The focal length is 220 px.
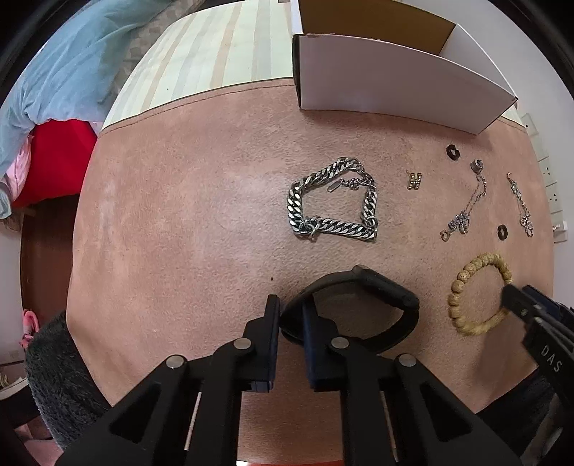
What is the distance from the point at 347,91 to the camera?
12.0 centimetres

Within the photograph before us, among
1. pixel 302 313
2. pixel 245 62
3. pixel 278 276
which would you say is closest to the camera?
pixel 302 313

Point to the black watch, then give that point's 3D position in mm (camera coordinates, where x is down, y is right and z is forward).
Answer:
[380,286], at (25, 51, 114)

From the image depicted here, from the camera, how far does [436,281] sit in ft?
0.41

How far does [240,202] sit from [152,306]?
10.0 centimetres

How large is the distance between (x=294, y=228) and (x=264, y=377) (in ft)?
0.28

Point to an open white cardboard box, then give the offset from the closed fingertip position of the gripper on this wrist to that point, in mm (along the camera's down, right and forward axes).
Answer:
[394,82], offset (-141, 70, -27)

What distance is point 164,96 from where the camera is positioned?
0.519 feet

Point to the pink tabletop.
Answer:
(179,215)

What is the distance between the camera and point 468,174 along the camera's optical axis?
13.2cm

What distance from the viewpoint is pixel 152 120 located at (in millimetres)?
154

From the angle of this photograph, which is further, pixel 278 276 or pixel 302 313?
pixel 278 276

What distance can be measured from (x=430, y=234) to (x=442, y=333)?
7.2 centimetres

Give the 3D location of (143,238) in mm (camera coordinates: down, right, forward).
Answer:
(-4, -109, 140)

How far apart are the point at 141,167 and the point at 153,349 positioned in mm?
148

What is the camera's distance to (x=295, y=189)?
13.5 centimetres

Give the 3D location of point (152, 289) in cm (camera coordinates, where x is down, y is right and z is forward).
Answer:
(3.4, -9.8, 13.4)

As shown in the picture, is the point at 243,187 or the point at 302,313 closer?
the point at 302,313

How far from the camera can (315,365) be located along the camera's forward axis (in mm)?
72

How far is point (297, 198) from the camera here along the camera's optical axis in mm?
134

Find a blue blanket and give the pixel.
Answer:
(53, 79)
